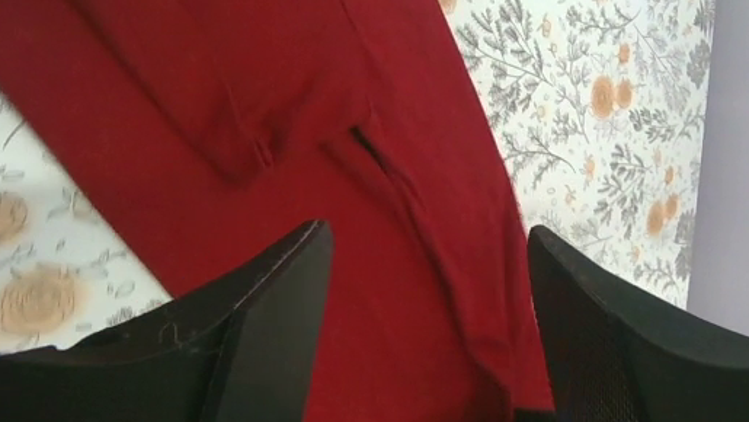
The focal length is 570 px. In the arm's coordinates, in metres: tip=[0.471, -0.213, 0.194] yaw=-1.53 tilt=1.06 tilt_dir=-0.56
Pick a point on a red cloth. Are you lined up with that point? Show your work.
Red cloth: at (210, 18)
Going straight down, the gripper lands at: (173, 186)
Offset right in the picture: about 0.016 m
Offset up in the picture: about 0.079 m
Picture right, in the arm's axes = (cos(yaw), sin(yaw)) = (cos(-1.53), sin(-1.53)) = (0.041, -0.999)
Picture up, in the arm's axes = (-sin(yaw), cos(yaw)) = (0.999, 0.041)
Move = offset right * picture right + offset up * picture up = 0.016 * (0.041, -0.999) + 0.079 * (0.999, 0.041) = (0.080, -0.013) m
Target = tip + move = (0.471, -0.213) + (0.080, -0.013) = (0.551, -0.226) m
Length of the move = sqrt(0.080^2 + (-0.013)^2) = 0.081 m
Lined up (within 0.02 m)? 0.081 >= 0.02, so no
